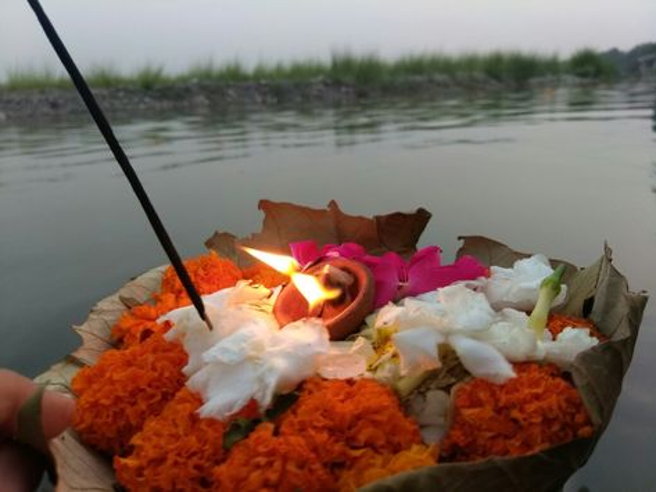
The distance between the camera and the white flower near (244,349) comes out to 34 centimetres.
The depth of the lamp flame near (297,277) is 38 centimetres.
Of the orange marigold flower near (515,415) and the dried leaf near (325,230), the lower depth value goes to the orange marigold flower.
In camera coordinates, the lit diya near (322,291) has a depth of 38 centimetres.
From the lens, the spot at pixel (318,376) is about 34 centimetres away.
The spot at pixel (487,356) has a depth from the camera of 33 centimetres.
